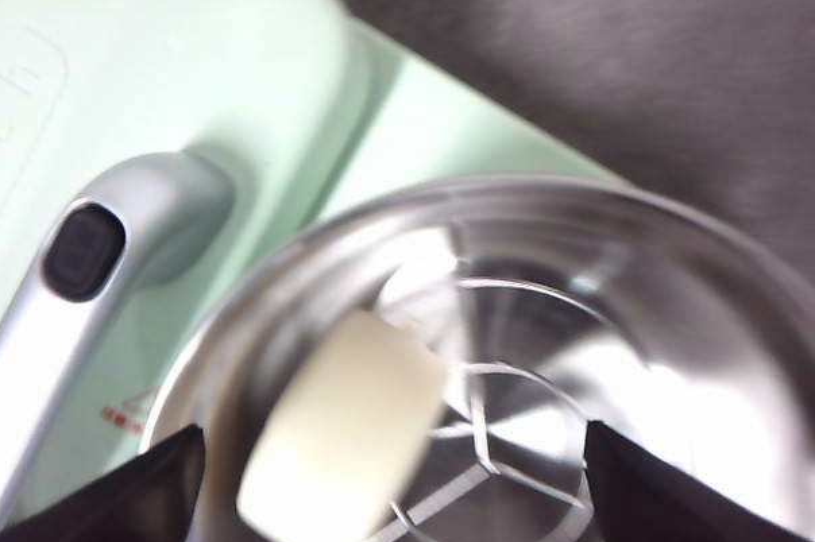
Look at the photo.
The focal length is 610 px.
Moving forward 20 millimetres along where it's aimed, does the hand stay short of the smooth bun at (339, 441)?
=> No
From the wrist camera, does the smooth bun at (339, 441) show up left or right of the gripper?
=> Left
